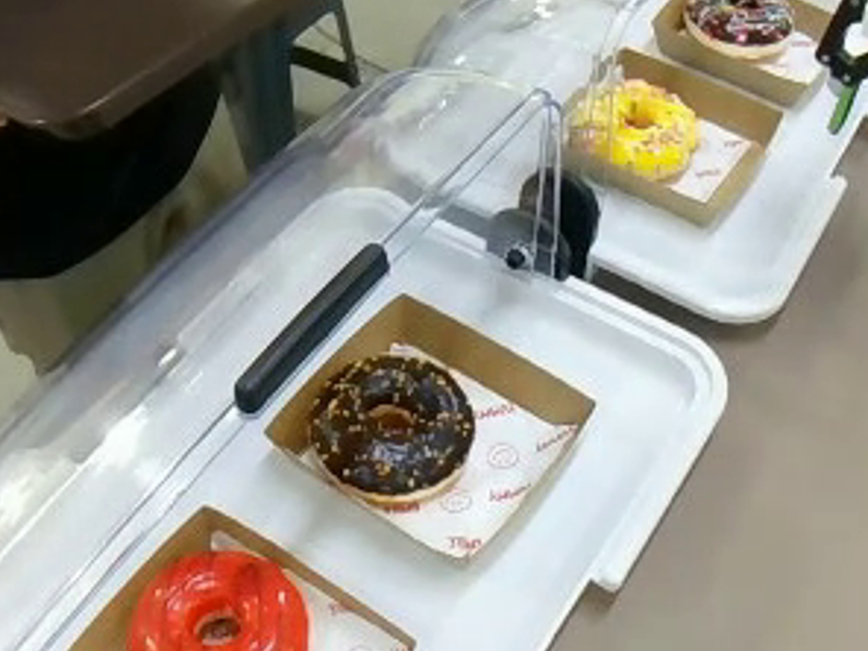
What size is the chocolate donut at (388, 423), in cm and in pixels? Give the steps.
Real span ~ 9.2 cm
Opposite edges: (309, 429), (473, 429)
Apparent span = 473 - 309 = 164 px
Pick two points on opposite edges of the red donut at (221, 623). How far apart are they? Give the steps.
Real span ~ 8.9 cm
Opposite edges: (130, 636), (306, 636)
Apparent span = 306 - 130 = 176 px
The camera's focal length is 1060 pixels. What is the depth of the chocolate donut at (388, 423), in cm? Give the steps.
Distance from the camera = focal length * real span / apparent span = 1060 * 9.2 / 164 = 59.5 cm
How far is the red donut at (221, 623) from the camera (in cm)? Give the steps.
Distance from the camera = focal length * real span / apparent span = 1060 * 8.9 / 176 = 53.6 cm
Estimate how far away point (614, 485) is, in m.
0.600
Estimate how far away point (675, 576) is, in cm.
58.4
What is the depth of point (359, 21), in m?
2.163
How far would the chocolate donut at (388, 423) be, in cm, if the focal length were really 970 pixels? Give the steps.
Distance from the camera = focal length * real span / apparent span = 970 * 9.2 / 164 = 54.4 cm
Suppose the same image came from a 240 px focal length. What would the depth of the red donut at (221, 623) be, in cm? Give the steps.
Distance from the camera = focal length * real span / apparent span = 240 * 8.9 / 176 = 12.1 cm
